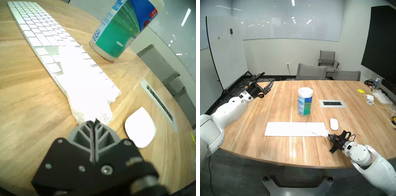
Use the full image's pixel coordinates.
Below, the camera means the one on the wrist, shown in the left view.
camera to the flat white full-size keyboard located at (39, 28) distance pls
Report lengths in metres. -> 0.164
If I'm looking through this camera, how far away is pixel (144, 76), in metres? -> 0.487
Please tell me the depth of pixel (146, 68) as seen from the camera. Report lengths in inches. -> 26.8
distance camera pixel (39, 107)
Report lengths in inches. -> 3.7
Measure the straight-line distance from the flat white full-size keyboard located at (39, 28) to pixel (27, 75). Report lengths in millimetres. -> 134
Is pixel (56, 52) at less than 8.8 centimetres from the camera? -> no
